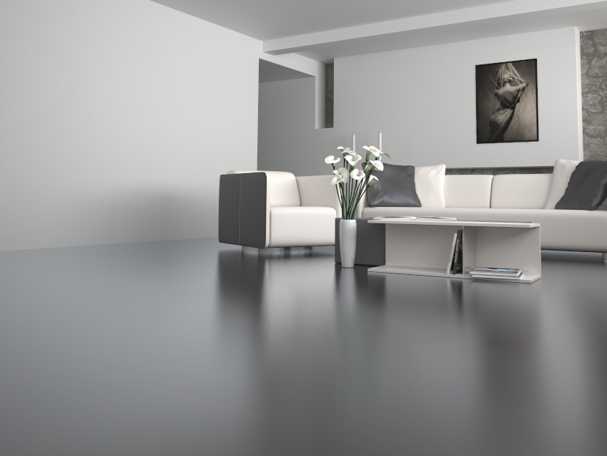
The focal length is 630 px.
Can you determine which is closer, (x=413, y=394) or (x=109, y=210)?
(x=413, y=394)

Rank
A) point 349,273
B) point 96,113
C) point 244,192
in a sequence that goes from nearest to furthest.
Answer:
point 349,273
point 244,192
point 96,113

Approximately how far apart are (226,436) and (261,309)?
1.35m

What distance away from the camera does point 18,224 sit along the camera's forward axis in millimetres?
5250

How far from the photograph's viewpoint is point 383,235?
4267 mm

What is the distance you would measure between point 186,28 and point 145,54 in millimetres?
731

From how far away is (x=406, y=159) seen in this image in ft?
27.5

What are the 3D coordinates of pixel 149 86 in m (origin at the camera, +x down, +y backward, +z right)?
(-1.46, -6.38, -1.59)

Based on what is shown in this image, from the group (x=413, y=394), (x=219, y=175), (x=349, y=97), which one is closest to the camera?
(x=413, y=394)

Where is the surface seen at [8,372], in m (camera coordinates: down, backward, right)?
(0.35, -1.61, -0.73)

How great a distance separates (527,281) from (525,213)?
190 centimetres

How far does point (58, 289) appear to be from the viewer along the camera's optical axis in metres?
3.04

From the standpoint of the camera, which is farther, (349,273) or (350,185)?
(350,185)

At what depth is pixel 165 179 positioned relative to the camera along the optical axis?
6.64m

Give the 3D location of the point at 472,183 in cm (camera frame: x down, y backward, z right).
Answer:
(-43, -608, 163)

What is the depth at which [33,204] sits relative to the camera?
5.35 meters

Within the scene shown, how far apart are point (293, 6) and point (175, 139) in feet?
6.27

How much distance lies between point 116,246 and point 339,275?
2788mm

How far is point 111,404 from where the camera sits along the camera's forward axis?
138 centimetres

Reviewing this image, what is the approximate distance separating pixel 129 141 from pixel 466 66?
4340 millimetres

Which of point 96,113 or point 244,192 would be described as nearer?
point 244,192

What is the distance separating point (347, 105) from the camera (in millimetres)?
8833

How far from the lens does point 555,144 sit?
7.36 metres
